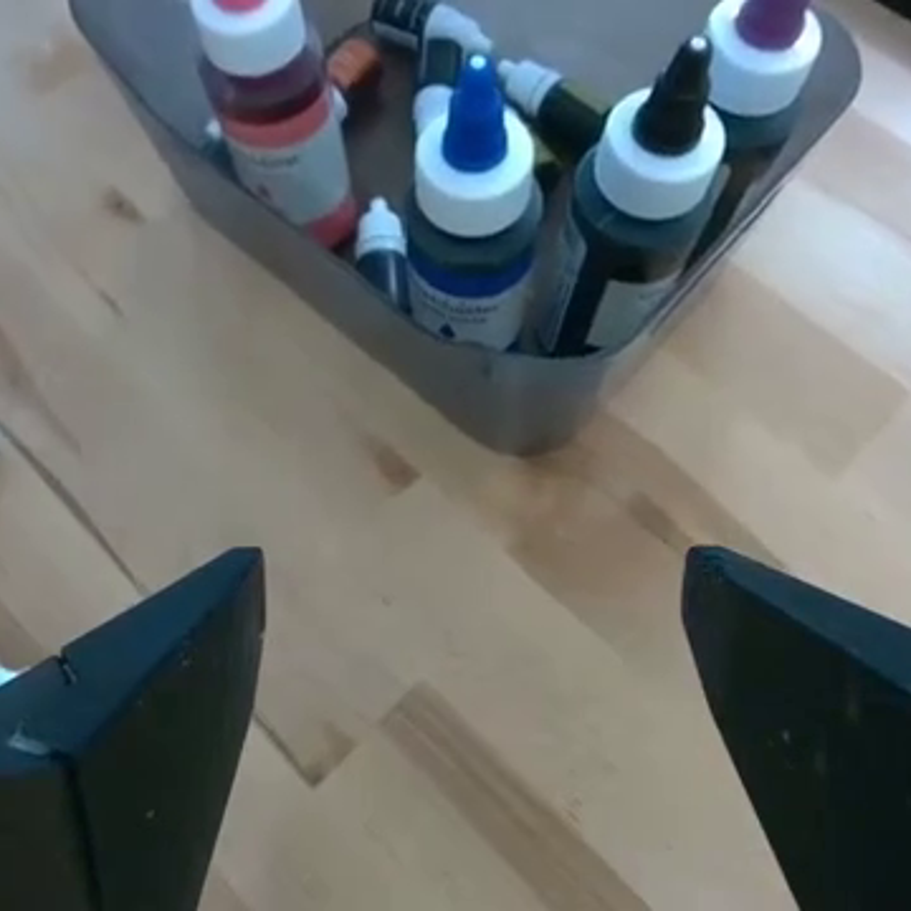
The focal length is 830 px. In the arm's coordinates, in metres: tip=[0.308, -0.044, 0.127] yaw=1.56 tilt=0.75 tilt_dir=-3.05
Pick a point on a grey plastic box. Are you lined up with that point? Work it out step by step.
Grey plastic box: at (502, 380)
Spot straight below the gripper: (499, 698)
Error right in the picture ~ 0.003 m
Error up in the picture ~ 0.073 m
Picture right, in the arm's axes = (cos(yaw), sin(yaw)) = (cos(1.56), sin(1.56)) = (0.011, 1.000)
Picture up, in the arm's axes = (-sin(yaw), cos(yaw)) = (-1.000, 0.011)
Move = error right * picture right + error up * picture up = 0.003 * (0.011, 1.000) + 0.073 * (-1.000, 0.011) = (-0.073, 0.004) m
Target = tip + move = (0.308, -0.044) + (-0.073, 0.004) = (0.235, -0.040) m
Length of the move = sqrt((-0.073)**2 + 0.004**2) = 0.073 m
Lined up (within 0.02 m)? 0.073 >= 0.02, so no
